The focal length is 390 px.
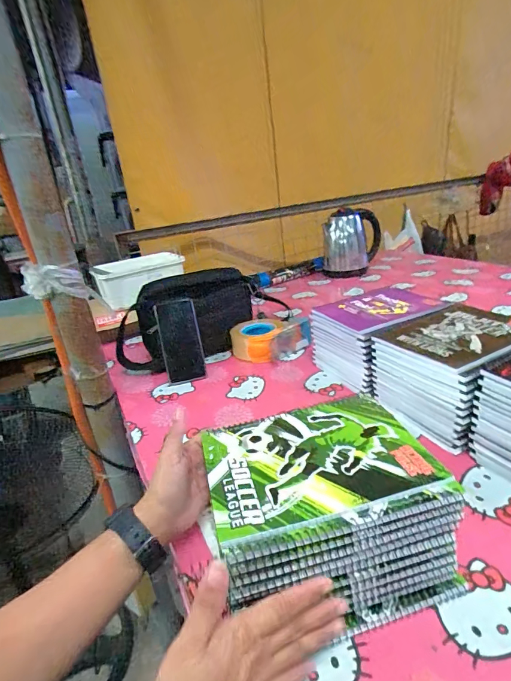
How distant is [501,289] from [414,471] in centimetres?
98.6

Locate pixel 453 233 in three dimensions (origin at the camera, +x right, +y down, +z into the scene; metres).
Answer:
(0.992, -0.534, 1.934)

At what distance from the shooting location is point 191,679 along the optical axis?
0.232 m

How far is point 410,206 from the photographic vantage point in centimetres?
166.6

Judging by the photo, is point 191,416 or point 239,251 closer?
point 191,416

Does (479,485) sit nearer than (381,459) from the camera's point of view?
No

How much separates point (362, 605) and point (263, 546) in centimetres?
11.7

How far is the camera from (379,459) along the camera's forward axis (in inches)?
13.82

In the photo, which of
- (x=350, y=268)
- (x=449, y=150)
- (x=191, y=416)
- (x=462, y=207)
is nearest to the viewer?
(x=191, y=416)

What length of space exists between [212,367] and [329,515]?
53.9cm

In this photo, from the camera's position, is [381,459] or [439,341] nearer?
[381,459]

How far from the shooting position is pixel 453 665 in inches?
11.72

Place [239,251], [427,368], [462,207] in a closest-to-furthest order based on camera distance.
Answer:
1. [427,368]
2. [239,251]
3. [462,207]

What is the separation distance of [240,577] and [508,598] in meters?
0.239

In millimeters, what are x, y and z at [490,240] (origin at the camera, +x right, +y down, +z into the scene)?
(1246, -532, 2051)

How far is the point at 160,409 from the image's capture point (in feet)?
2.266

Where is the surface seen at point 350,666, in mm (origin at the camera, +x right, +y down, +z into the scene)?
(76, 258, 306)

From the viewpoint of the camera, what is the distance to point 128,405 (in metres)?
0.714

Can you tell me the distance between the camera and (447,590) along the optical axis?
341 millimetres

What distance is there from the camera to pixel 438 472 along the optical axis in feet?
1.068

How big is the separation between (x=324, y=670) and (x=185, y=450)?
0.223 metres

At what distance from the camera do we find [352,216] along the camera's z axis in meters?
1.325

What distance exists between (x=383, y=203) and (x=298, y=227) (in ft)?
1.285
